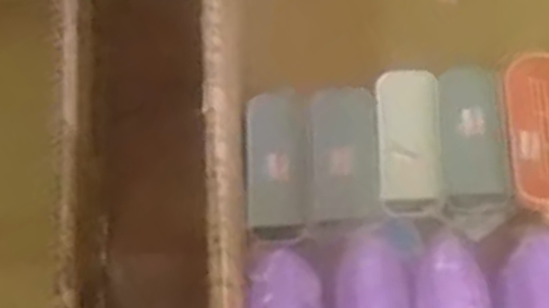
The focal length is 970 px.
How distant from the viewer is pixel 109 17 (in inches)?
32.81

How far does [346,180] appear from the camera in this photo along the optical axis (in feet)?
2.45

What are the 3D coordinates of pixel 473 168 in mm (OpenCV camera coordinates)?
(151, 11, 724)

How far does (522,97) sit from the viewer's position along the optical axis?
73.1 centimetres

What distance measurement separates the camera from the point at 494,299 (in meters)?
0.68

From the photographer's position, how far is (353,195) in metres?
0.74

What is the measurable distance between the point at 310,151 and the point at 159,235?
13.5cm

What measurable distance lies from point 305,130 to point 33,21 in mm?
273

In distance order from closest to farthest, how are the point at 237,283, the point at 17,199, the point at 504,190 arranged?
the point at 237,283, the point at 504,190, the point at 17,199

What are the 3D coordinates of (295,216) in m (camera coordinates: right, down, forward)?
(0.016, 0.048, 0.743)

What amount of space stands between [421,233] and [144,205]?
21.7 centimetres

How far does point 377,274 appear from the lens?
2.292 ft

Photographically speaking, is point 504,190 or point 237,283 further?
point 504,190

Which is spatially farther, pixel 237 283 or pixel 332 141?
pixel 332 141

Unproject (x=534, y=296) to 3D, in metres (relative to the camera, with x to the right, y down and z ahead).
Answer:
(0.182, 0.100, 0.663)

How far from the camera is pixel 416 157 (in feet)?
2.40

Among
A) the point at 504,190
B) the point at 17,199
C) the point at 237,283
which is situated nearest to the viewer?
the point at 237,283

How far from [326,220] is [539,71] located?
20.0 centimetres

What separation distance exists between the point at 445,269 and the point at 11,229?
1.190 feet

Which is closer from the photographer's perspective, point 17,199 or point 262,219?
point 262,219

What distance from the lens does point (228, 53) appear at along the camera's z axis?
0.70m

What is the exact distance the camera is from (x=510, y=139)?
28.57 inches

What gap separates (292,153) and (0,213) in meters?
0.25
